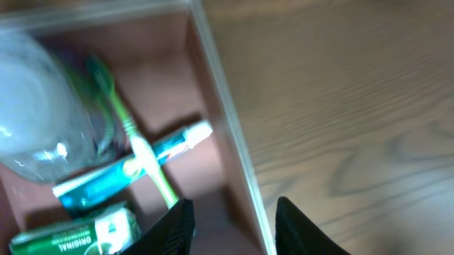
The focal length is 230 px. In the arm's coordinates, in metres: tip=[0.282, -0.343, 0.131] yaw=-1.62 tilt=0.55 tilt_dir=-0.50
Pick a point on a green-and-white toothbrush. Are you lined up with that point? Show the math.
Green-and-white toothbrush: pixel (100, 74)
Where the gripper would land: (192, 165)
Gap right in the picture: about -0.075 m
Gap up in the picture: about 0.078 m
Picture right, in the arm's axes = (cos(yaw), sin(yaw)) = (cos(-1.62), sin(-1.62)) = (-0.049, -0.999)
Picture up, in the arm's axes = (-sin(yaw), cos(yaw)) = (0.999, -0.049)
Move = gap right * picture right + gap up * picture up = -0.075 * (-0.049, -0.999) + 0.078 * (0.999, -0.049) = (0.082, 0.071) m
Target = tip + move = (0.282, -0.343) + (0.082, 0.071) = (0.364, -0.272) m
Distance to move = sqrt(0.082^2 + 0.071^2) = 0.108 m
Lined up (within 0.02 m)? 0.108 >= 0.02, so no
